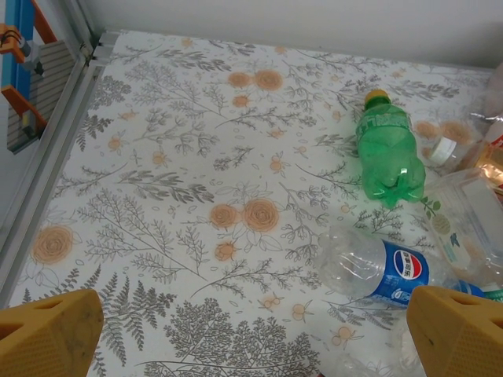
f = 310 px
Prompt: what sideways move puts the gripper in line with the green bottle?
Response: For the green bottle: 13.9 cm right.

Prompt: Along the approach direction, how far is the green bottle past the fingertips?
Response: I'd say 24.2 cm.

